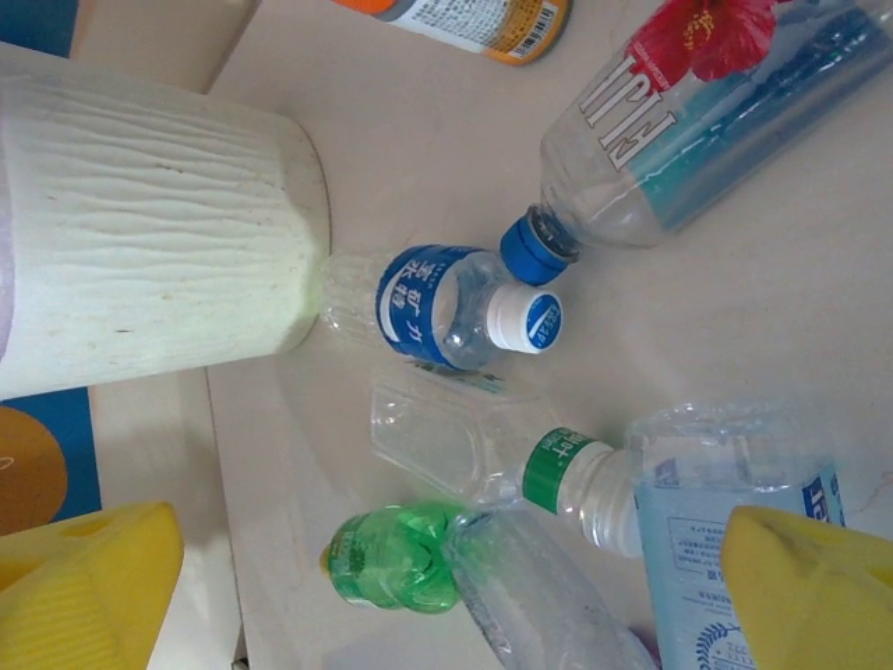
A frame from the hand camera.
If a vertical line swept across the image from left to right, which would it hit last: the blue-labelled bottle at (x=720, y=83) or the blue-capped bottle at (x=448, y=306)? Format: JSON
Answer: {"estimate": "the blue-labelled bottle"}
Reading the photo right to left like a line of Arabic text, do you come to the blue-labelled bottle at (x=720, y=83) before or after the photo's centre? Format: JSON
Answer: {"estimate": "before"}
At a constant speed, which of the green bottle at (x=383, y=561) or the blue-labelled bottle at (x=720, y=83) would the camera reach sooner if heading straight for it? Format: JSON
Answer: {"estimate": "the blue-labelled bottle"}
